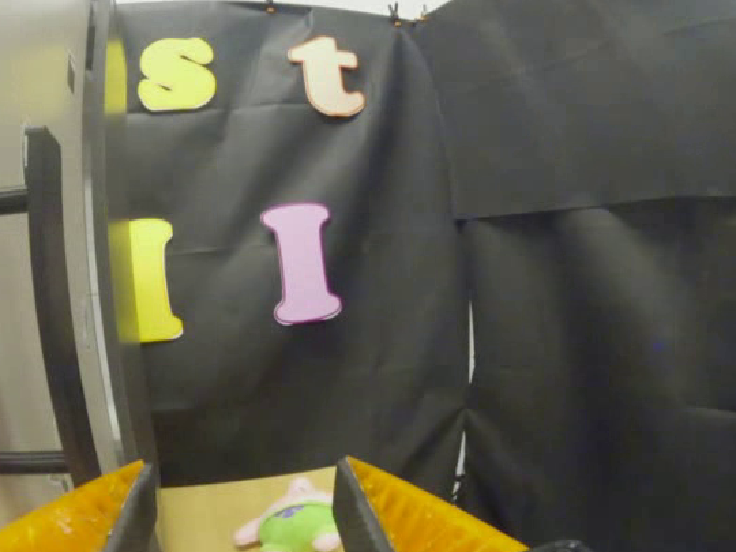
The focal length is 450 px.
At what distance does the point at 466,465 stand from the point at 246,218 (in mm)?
1164

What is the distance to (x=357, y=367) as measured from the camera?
4.156 feet

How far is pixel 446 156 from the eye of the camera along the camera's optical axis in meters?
1.391

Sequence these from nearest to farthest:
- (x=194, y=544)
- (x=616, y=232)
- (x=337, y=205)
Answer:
1. (x=194, y=544)
2. (x=616, y=232)
3. (x=337, y=205)

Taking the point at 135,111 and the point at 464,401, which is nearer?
the point at 135,111

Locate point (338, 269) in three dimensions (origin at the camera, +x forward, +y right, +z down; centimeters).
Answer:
(124.7, -8.2, -2.2)

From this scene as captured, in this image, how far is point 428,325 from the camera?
135.4cm

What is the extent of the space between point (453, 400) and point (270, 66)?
1.328 metres

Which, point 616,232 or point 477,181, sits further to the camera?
point 477,181

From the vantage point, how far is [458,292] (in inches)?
54.71

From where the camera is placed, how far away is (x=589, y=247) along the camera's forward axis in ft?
3.258

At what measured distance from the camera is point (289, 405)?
118.3 centimetres

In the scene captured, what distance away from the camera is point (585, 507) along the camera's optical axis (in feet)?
3.095

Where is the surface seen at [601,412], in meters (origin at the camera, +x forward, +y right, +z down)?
(0.961, 0.621, 0.362)

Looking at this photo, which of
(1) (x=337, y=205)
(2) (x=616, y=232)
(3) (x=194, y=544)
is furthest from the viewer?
(1) (x=337, y=205)

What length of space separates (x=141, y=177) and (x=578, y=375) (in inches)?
50.92

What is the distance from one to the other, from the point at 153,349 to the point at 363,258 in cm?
65.5

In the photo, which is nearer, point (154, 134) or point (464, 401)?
point (154, 134)

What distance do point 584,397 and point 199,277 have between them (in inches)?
42.30

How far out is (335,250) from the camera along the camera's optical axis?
124.3cm

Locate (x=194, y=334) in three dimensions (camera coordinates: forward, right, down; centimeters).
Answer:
(106.9, -44.9, 17.5)

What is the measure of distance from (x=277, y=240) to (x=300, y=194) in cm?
16.9

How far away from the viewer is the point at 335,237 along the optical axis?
124.3 cm
